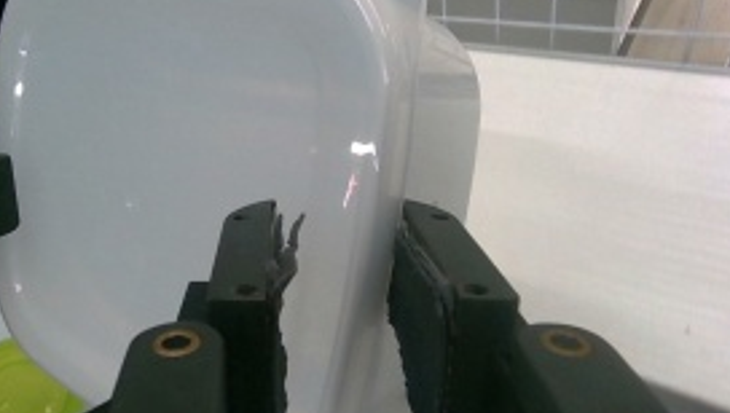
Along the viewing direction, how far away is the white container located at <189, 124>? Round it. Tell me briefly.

The range from the camera to the white container located at <189, 124> is 14 centimetres.

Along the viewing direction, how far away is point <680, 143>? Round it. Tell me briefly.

The range from the camera to point <680, 143> is 22 centimetres.

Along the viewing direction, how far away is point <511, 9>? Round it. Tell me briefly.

The range from the camera to point <511, 9> is 176 centimetres.

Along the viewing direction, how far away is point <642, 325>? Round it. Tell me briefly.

The range from the camera to point <642, 325> is 17 centimetres.

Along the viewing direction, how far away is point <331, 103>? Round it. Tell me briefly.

The range from the camera to point <331, 103> is 11 centimetres.

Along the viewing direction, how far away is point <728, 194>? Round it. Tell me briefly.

The range from the camera to point <728, 194> is 20 centimetres.

